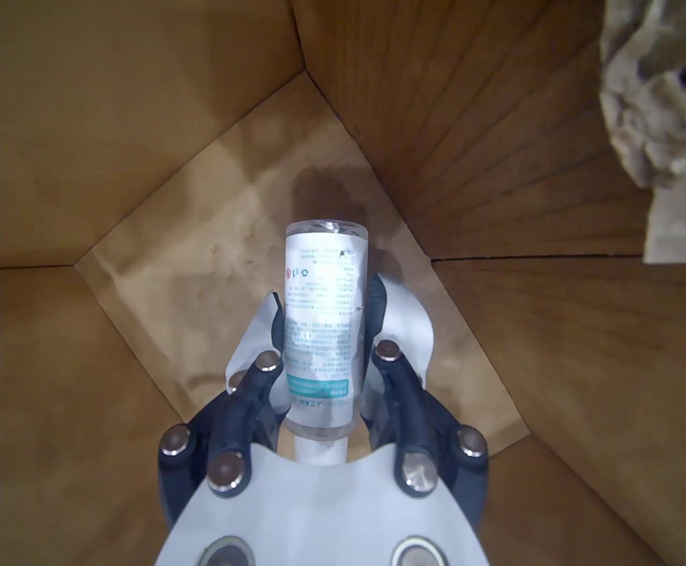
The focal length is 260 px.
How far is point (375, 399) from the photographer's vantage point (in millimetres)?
86

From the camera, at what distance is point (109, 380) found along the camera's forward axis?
0.15 metres

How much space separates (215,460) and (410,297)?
0.08 meters

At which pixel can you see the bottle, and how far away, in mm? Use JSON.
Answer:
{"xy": [324, 258], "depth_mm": 100}

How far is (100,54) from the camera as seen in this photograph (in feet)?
0.26

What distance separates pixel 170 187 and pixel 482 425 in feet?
0.89

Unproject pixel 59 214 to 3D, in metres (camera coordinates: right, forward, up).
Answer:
(-0.156, 0.134, 0.038)

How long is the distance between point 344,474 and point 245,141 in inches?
6.96

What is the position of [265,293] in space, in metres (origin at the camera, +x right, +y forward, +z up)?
(-0.049, 0.177, -0.009)

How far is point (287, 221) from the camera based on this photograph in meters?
0.17

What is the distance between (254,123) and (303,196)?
0.178 ft

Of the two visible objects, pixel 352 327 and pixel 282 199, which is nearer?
pixel 352 327

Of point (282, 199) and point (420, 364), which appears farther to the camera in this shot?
point (282, 199)

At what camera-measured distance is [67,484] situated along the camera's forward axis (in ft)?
0.36

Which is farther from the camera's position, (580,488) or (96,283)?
(96,283)

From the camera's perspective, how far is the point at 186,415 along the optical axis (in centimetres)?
18.9

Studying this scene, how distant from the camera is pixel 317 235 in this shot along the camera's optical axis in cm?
10.0

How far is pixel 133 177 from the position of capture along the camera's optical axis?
5.74 inches

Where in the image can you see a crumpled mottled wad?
[638,97]
